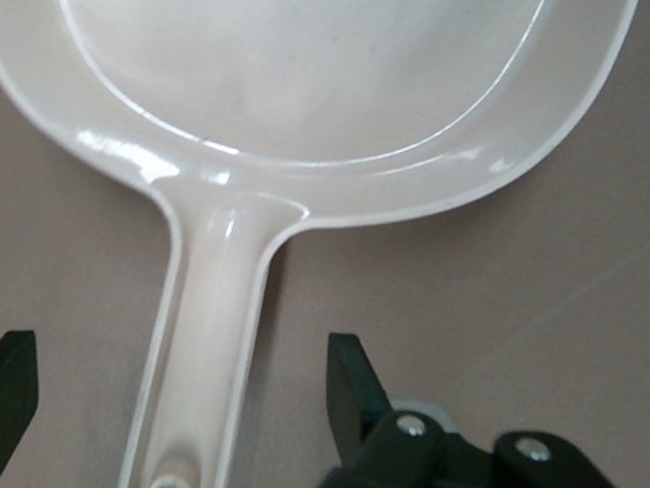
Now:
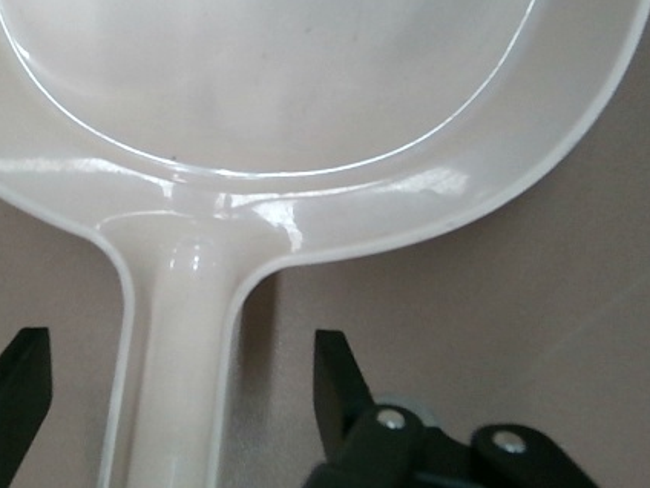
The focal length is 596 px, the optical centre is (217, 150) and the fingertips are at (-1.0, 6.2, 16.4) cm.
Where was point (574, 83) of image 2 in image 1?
[553, 103]
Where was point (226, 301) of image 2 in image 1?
[255, 256]
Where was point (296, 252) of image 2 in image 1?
[316, 217]
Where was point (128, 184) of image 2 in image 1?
[166, 156]
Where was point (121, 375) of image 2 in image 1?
[162, 321]
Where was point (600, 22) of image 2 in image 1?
[581, 55]
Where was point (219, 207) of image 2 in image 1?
[246, 184]
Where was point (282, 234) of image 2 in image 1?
[304, 203]
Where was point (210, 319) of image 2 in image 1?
[240, 273]
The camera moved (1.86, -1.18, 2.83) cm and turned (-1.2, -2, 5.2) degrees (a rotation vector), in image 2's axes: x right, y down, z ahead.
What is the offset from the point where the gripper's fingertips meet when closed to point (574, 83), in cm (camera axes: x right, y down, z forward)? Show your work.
Same point in image 1: (553, 103)
Lens distortion: small
With the camera's turn undone = (553, 103) rotated by (1.2, 2, -5.2) degrees = (575, 57)
Disparity in y = 57 − 83 = -26 px
Pixels from centre = 57 − 150 = -93 px
Depth = (focal length × move down − pixels from centre × move ahead) ÷ disparity = (596 × (-1.18) − (-93) × 2.83) ÷ (-26) = (-703.28 − (-263.19)) ÷ (-26) = -440.09 ÷ (-26) = 16.9 cm
Right of the camera = (x − centre x) × depth ÷ focal length = (574 − 217) × 16.9 ÷ 596 = 10.1 cm
Down from the camera = (y − centre y) × depth ÷ focal length = (83 − 150) × 16.9 ÷ 596 = -1.9 cm
Offset = (right, down, depth) − fingertips = (10.1, -1.9, 16.9) − (-1.0, 6.2, 16.4) = (11.1, -8.1, 0.5) cm
If I closed now, would that point be between the fingertips? no
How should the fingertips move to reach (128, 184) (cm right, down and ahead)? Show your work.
Same point in image 1: (166, 156)
Lens distortion: small
With the camera's turn undone = (166, 156) rotated by (1.2, 2, -5.2) degrees = (187, 147)
Disparity in x = 187 − 128 = 59 px
Pixels from centre = 187 − 217 = -30 px
Depth = (focal length × move right − pixels from centre × move ahead) ÷ disparity = (596 × 1.86 − (-30) × 2.83) ÷ 59 = (1108.56 − (-84.9)) ÷ 59 = 1193.46 ÷ 59 = 20.2 cm
Right of the camera = (x − centre x) × depth ÷ focal length = (128 − 217) × 20.2 ÷ 596 = -3.0 cm
Down from the camera = (y − centre y) × depth ÷ focal length = (184 − 150) × 20.2 ÷ 596 = 1.2 cm
Offset = (right, down, depth) − fingertips = (-3.0, 1.2, 20.2) − (-1.0, 6.2, 16.4) = (-2.0, -5.0, 3.8) cm
If I closed now, would that point be between the fingertips? no
